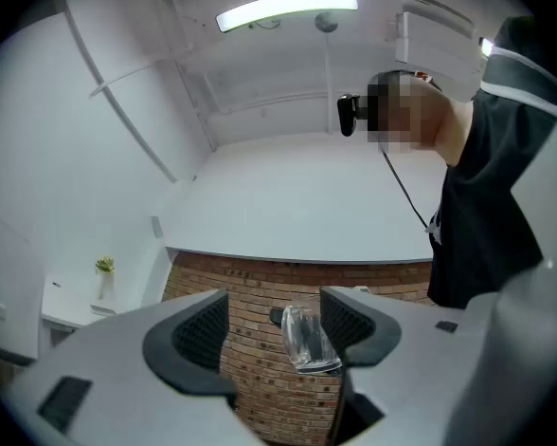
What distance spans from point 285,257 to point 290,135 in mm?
1633

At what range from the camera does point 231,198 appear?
128.3 centimetres

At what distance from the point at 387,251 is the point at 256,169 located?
54.24 inches

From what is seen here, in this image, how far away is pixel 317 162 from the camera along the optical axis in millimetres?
1335

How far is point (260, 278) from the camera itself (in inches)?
39.30

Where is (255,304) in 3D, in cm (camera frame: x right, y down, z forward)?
(-15.9, 56.2, 90.7)

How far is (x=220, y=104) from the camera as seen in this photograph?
1484mm

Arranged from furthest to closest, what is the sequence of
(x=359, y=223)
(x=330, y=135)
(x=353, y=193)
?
(x=330, y=135)
(x=353, y=193)
(x=359, y=223)

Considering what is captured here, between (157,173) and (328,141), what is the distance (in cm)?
192.5

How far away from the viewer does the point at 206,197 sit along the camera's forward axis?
1.370 meters

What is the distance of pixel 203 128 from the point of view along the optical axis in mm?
1651

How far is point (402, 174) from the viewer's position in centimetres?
112.5

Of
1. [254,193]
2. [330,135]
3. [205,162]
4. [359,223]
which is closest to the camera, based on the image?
[359,223]

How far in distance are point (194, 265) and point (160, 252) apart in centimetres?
36.4

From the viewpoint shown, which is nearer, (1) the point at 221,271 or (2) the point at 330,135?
(1) the point at 221,271

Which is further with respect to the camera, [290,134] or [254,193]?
[290,134]

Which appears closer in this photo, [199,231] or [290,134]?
[199,231]

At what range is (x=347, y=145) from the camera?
4.677 feet

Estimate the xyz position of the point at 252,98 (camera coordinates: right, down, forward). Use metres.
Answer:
(-0.333, -1.622, 1.496)

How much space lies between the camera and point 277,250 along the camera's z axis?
0.938 meters

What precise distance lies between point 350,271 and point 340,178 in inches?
30.46

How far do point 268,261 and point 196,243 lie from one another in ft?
2.040

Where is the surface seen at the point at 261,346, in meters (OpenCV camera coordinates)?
(-0.104, 0.792, 0.745)
